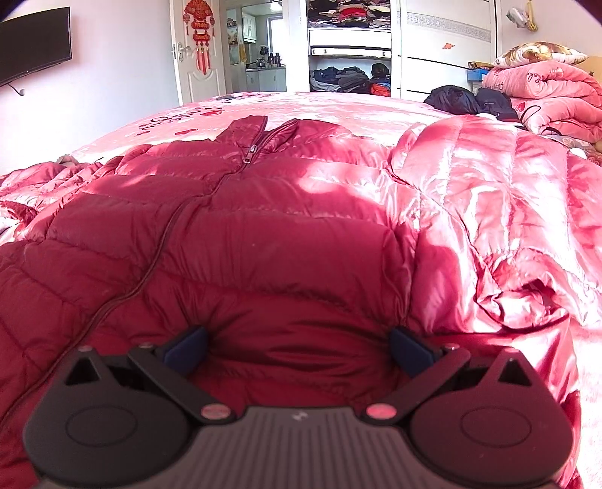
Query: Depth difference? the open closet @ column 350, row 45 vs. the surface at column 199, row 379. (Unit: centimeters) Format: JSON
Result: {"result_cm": 158.8}
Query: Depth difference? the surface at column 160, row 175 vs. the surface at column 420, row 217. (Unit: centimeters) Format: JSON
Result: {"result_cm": 9.1}
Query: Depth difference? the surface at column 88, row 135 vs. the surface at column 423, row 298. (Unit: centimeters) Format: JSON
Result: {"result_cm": 112.5}
